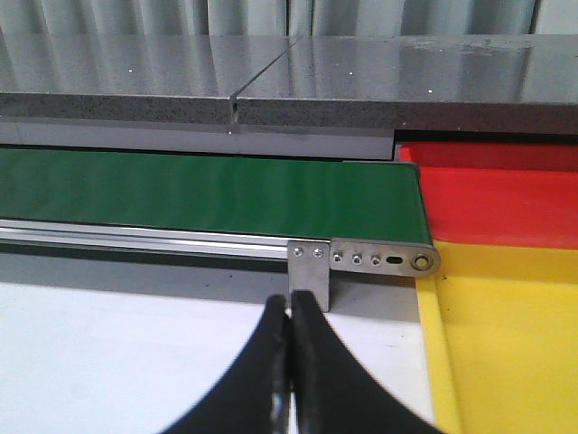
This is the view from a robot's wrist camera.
Q: With the bare long green belt at (145, 201) as the goal, is the required motion of the yellow tray at (498, 307) to the left or to the right in the image?
Options: left | right
A: left
Q: When the bare long green belt at (145, 201) is moved to the yellow tray at (498, 307), is the motion up or down in the image?
Options: up | down
A: down
Q: Would going 9.9 centimeters forward take the gripper's fingertips beyond the yellow tray at (498, 307)?
Options: Yes | No
A: No
